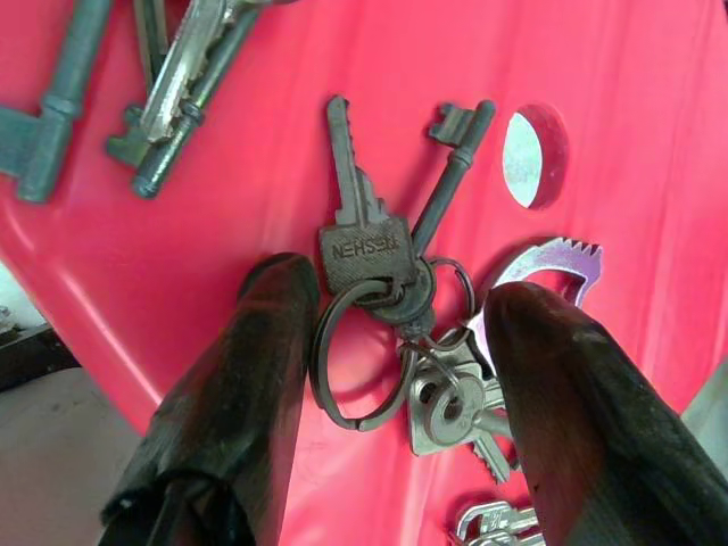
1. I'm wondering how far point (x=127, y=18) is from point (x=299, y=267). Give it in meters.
approximately 0.057 meters
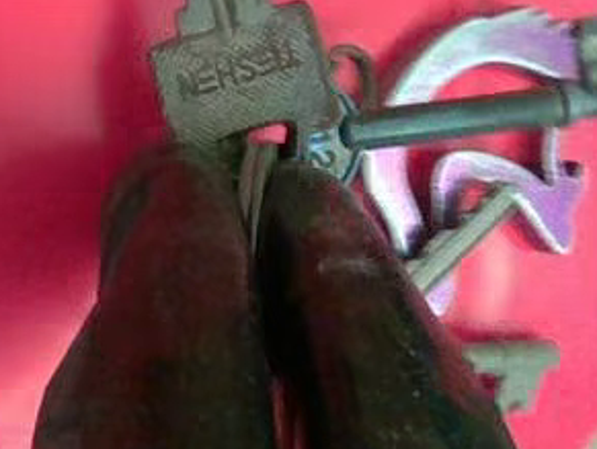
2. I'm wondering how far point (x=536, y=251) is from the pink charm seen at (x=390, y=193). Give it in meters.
approximately 0.039 meters
